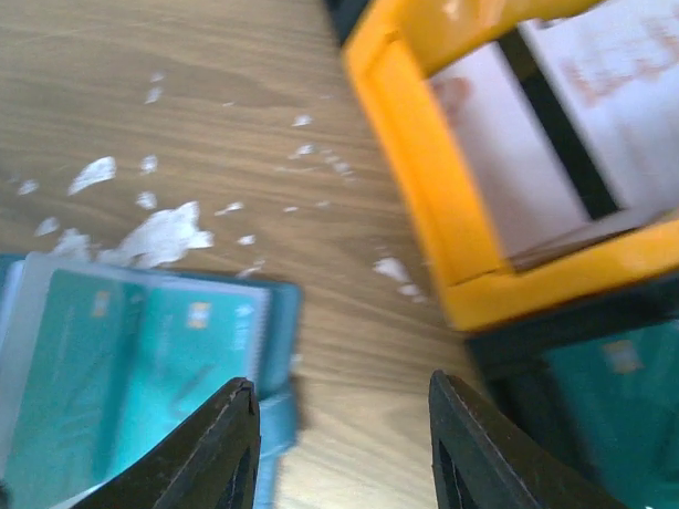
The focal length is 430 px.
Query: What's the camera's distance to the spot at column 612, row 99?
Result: 0.163 metres
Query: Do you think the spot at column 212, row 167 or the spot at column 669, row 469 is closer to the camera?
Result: the spot at column 669, row 469
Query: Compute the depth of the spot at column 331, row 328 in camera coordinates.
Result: 0.187 metres
